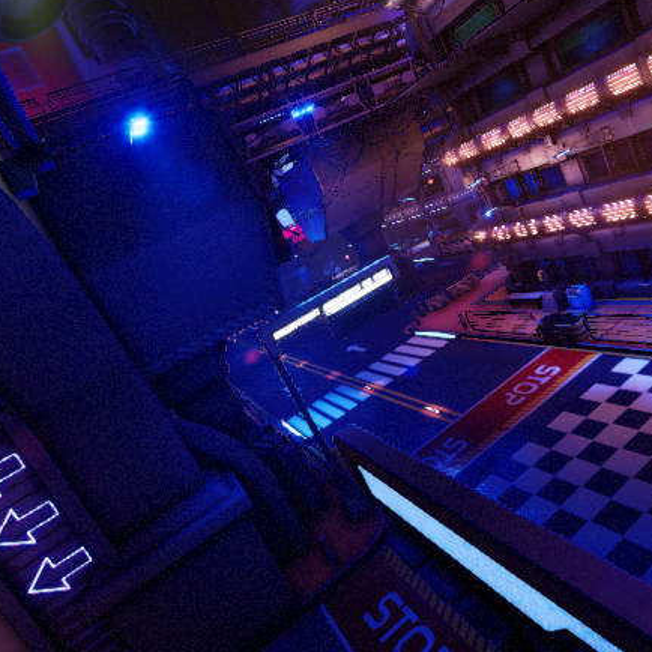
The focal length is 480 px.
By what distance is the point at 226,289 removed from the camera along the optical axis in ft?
48.8

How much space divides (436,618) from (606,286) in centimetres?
1720

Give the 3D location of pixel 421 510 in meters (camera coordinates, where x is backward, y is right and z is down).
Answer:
(-4.43, 0.89, 1.69)

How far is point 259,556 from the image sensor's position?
44.5 feet

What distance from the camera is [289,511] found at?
15880 mm

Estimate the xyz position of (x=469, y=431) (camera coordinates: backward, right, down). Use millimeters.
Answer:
(-18155, 5525, 4027)

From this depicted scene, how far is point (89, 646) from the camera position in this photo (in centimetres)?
1242

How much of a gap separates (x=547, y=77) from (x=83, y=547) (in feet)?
77.0

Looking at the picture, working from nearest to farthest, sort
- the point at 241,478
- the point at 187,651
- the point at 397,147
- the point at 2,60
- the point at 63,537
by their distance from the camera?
the point at 63,537 → the point at 187,651 → the point at 241,478 → the point at 397,147 → the point at 2,60

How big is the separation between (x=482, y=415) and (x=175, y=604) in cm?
1228

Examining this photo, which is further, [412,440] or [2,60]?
[2,60]

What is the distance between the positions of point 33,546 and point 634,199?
880 inches

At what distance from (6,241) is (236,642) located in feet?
38.1

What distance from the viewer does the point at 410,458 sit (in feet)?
14.9

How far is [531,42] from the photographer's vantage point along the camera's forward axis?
19.2m

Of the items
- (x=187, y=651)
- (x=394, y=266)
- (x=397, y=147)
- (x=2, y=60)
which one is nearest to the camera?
(x=187, y=651)

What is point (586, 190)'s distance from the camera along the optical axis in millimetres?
20457

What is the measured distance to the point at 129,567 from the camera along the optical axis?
483 inches

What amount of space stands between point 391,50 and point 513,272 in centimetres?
1728

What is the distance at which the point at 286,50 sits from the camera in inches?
1110

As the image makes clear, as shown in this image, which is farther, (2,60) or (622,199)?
(2,60)

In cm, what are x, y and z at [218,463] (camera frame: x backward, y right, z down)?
(-1515, -326, 423)

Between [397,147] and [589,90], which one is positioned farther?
[397,147]
